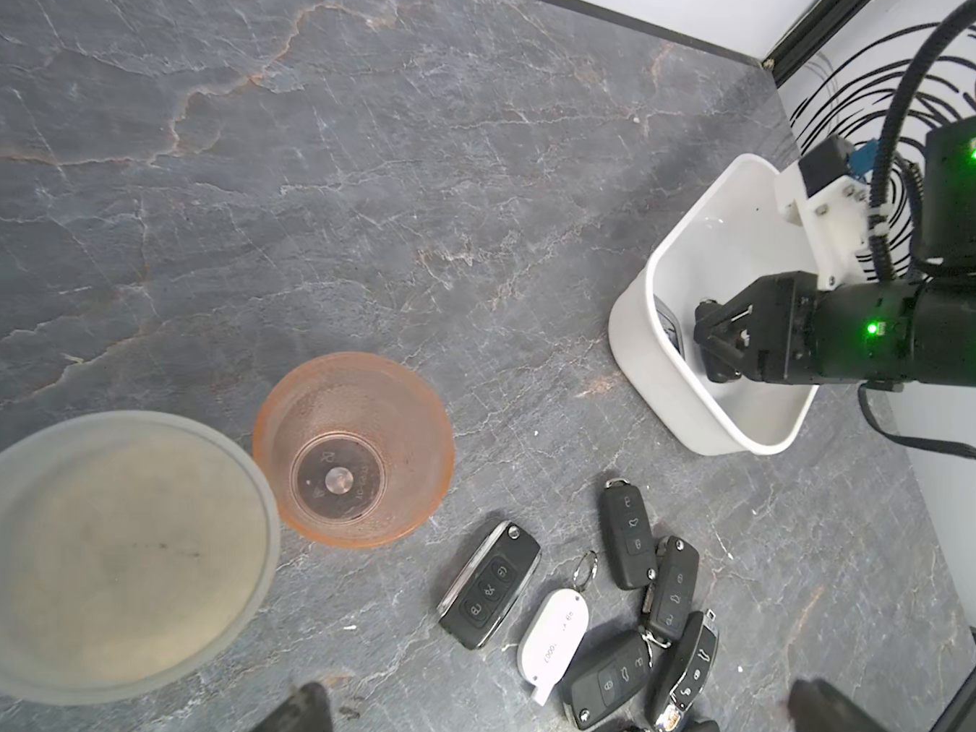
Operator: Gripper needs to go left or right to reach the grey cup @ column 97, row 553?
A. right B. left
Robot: B. left
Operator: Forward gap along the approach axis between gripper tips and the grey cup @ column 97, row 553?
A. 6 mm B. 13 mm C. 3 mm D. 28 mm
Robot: D. 28 mm
